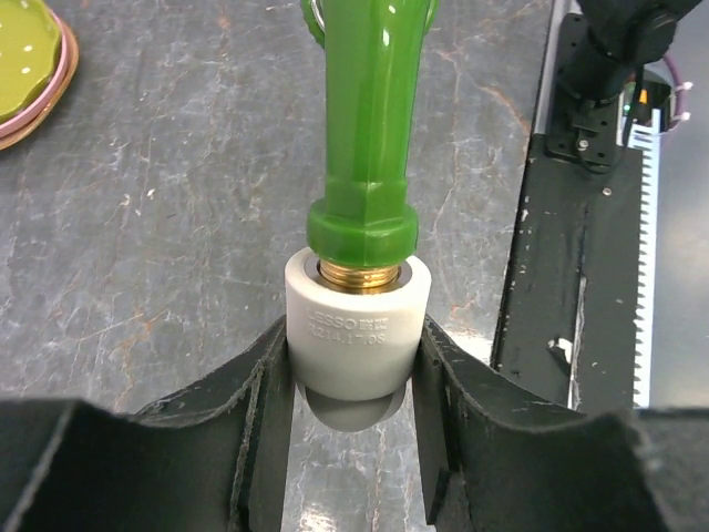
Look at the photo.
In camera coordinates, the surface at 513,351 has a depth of 37.3 cm.
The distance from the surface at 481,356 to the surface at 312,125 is 28.3 cm.
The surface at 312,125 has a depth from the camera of 45.3 cm.
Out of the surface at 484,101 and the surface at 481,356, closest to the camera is the surface at 481,356.
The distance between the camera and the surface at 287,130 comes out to 45.1 cm.
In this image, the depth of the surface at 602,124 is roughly 44.5 cm.
